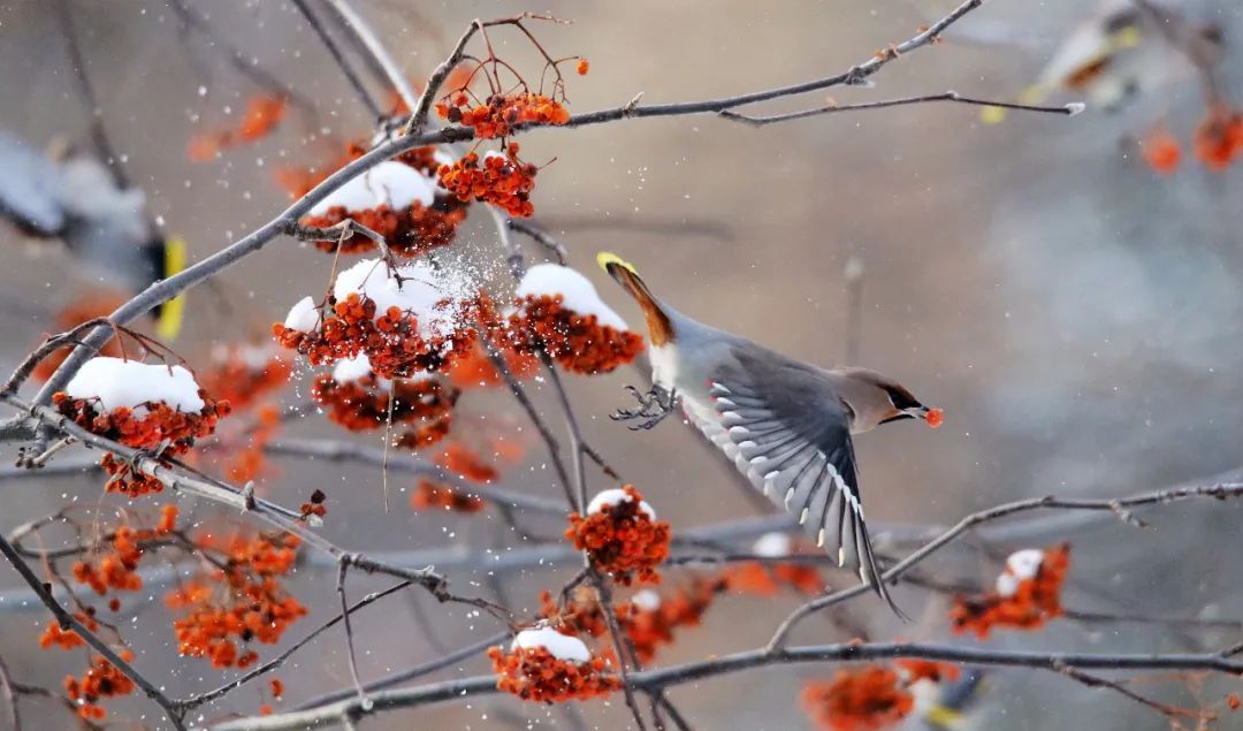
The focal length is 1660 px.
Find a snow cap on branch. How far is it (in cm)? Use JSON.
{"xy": [135, 385], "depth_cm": 71.7}
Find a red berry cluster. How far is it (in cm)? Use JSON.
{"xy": [374, 340], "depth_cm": 78.8}
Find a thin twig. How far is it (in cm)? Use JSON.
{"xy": [899, 104], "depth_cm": 81.8}
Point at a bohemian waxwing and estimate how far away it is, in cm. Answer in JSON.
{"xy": [773, 417], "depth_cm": 91.9}
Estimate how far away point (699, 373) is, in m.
0.965
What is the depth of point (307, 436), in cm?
114.4
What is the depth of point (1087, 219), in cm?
132.5
